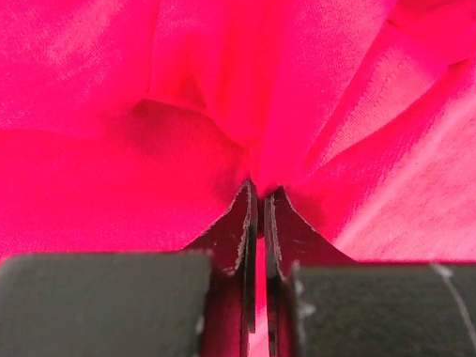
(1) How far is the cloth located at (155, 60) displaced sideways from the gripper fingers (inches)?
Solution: 1.4 inches left
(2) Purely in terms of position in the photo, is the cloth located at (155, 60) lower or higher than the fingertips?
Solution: higher
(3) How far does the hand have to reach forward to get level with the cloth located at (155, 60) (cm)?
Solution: 1.8 centimetres
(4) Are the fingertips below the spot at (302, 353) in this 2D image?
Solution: no
